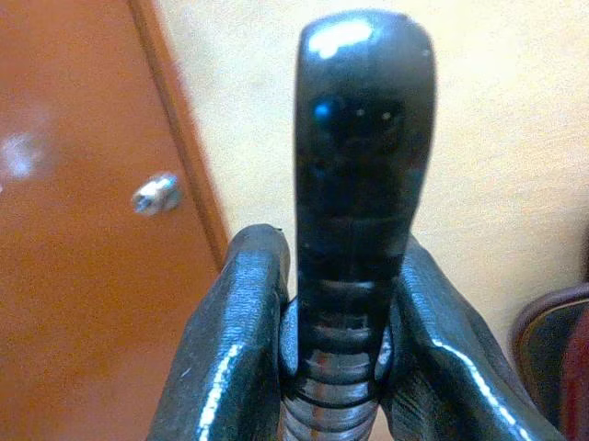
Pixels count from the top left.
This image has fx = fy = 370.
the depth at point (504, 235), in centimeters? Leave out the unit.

51.4

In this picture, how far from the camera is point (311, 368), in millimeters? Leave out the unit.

68

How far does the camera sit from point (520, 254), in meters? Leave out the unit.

0.519

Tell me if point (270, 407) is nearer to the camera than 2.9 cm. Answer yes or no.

no

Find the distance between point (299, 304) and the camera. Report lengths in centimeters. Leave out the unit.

6.5

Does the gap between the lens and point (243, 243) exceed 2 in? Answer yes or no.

yes

